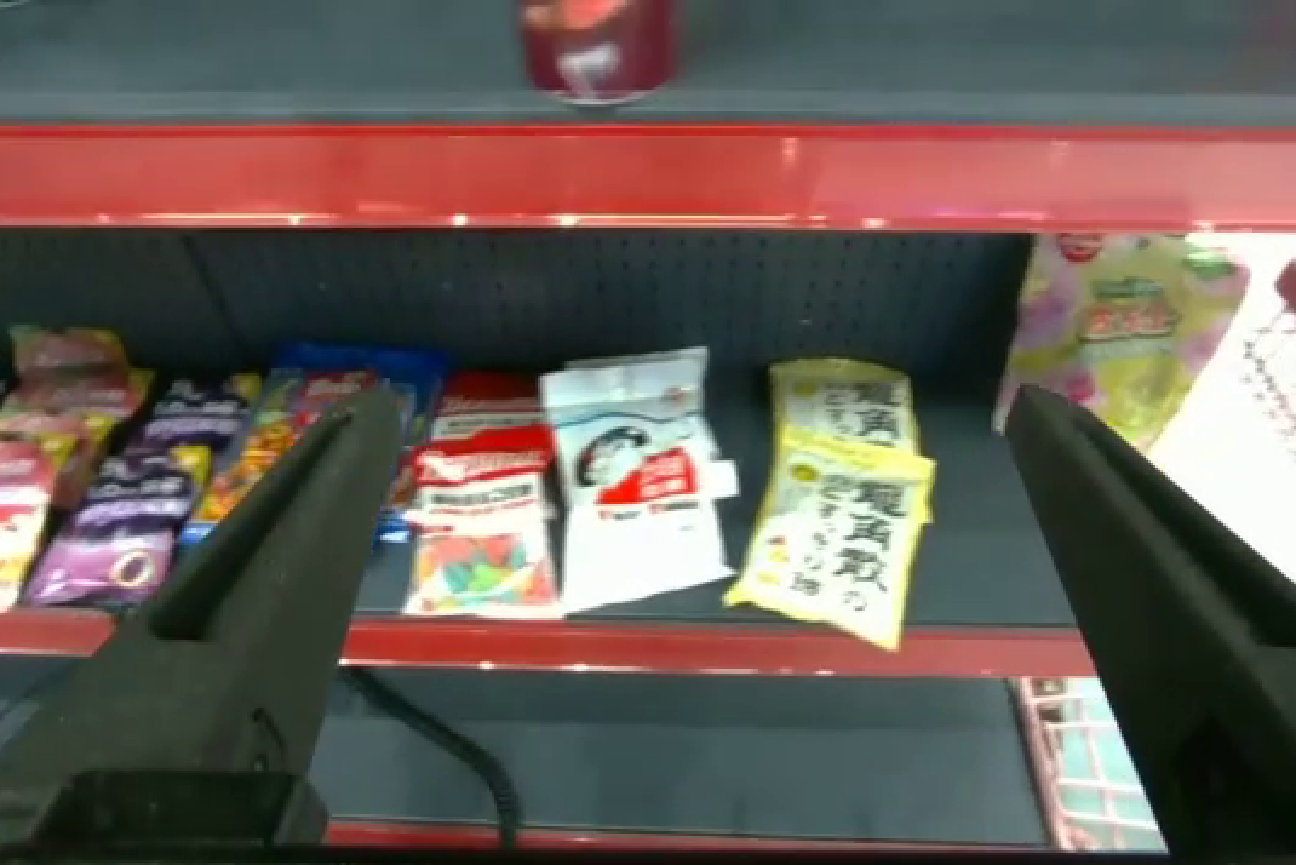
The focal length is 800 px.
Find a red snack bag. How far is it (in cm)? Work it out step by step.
Location: (483, 573)
Endpoints: (410, 520), (543, 520)
Size in pixels = 543 − 410 = 133 px
Physical size ≈ 11.4 cm
Depth = focal length × physical size ÷ size in pixels = 800 × 11.4 ÷ 133 = 68.6 cm
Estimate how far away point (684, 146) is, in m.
0.32
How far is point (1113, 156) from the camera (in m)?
0.32
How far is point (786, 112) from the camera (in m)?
0.32
